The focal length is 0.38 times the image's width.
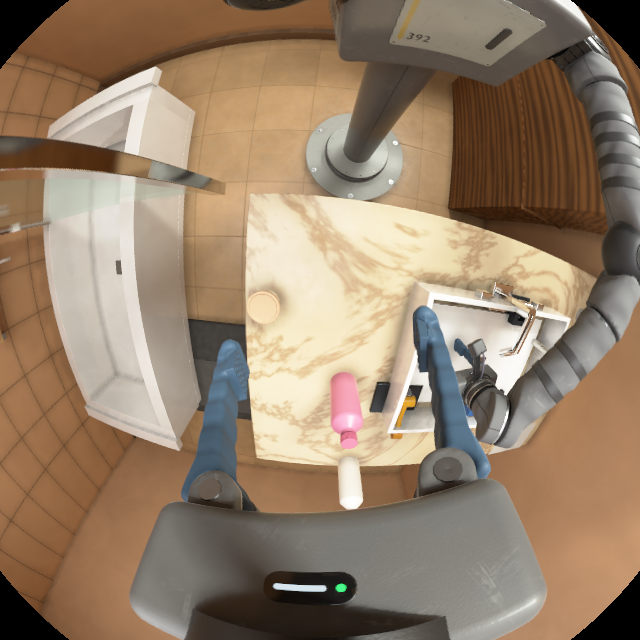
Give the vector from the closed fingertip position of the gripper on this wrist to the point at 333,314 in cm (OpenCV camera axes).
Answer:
(2.4, -2.8, 35.3)

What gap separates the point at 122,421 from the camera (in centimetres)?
127.5

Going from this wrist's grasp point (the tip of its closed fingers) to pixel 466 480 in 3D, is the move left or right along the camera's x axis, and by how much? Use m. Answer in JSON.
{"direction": "right", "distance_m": 0.036}

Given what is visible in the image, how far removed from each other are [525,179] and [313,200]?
852 mm

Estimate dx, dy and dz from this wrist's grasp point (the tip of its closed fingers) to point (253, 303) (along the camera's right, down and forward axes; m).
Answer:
(-0.139, -0.049, 0.306)

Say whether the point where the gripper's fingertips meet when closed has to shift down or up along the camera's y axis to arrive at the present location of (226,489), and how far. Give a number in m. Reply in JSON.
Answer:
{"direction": "down", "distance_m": 0.039}

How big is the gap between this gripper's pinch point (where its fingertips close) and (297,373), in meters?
0.432

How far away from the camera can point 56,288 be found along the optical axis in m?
0.922

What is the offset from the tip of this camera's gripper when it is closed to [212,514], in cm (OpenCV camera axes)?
(-3.4, 3.6, -13.0)

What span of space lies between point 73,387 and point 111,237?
1.290 metres

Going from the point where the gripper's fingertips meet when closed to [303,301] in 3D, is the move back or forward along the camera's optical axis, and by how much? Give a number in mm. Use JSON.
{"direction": "forward", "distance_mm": 343}

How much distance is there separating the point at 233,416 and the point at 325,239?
1.348ft

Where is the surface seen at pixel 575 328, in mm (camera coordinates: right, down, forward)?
(355, 12, 207)

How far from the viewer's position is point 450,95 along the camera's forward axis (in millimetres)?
933

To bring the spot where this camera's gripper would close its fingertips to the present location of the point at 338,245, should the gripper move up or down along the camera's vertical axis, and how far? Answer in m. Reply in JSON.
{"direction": "up", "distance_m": 0.165}

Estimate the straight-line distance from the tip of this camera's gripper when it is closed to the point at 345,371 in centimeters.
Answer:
42.6

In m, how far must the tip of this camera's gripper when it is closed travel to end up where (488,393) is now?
0.324

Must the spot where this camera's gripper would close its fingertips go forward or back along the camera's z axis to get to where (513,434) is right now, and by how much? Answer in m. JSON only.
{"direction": "forward", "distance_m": 0.077}

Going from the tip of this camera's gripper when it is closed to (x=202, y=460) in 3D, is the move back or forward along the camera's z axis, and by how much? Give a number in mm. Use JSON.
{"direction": "back", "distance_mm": 98}

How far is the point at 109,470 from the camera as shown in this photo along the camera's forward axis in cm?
149.7
